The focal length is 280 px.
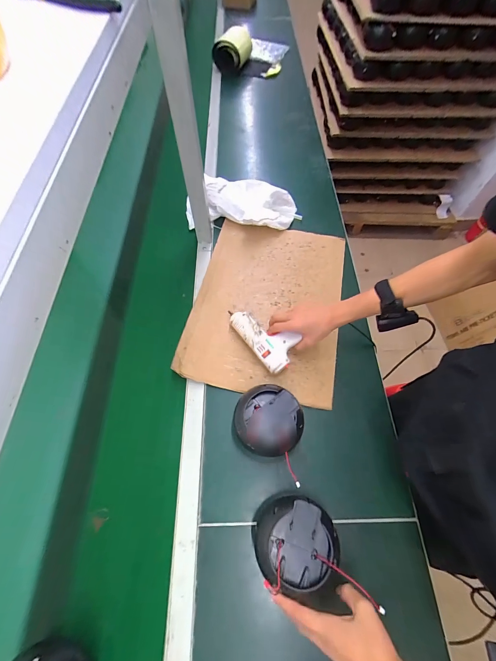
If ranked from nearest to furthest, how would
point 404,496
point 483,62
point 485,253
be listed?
point 485,253, point 404,496, point 483,62

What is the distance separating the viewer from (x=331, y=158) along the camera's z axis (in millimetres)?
1490

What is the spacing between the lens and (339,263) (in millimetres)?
761

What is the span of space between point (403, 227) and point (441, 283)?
1.533 meters

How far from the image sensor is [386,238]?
174.3 cm

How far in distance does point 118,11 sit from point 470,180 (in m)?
1.855

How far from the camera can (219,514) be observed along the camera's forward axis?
1.680 ft

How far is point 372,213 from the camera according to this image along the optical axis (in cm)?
169.1

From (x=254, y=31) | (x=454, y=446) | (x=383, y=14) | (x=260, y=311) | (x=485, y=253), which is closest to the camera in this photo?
(x=454, y=446)

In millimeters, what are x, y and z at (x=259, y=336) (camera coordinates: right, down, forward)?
(27, 14, 626)

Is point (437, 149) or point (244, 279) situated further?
point (437, 149)

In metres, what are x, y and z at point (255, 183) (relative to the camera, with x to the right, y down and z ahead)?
(0.022, -0.423, 0.797)

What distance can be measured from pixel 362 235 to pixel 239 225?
1224 millimetres

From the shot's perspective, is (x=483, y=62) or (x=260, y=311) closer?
(x=260, y=311)

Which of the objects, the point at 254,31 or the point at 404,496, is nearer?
the point at 404,496

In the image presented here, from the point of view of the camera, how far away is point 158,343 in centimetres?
110.2

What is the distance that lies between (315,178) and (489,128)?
106.1 centimetres

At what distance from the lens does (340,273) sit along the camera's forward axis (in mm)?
748

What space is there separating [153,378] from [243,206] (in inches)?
29.50

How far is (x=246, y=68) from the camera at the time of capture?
131.3 cm

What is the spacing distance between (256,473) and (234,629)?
225mm

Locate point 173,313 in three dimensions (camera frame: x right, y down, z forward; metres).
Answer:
(-0.286, -0.063, 1.060)

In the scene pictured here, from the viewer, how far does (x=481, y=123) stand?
4.261ft
